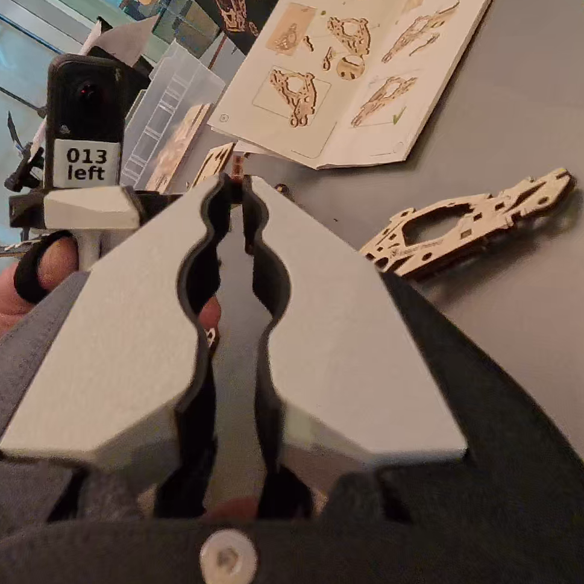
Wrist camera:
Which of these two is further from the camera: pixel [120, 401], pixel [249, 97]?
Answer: pixel [249, 97]
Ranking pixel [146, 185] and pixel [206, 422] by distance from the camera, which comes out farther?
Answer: pixel [146, 185]
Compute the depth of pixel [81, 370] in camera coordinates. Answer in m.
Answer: 0.07
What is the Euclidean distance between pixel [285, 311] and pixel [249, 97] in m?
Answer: 0.28
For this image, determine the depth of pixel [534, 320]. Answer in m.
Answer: 0.16
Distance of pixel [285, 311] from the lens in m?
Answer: 0.09
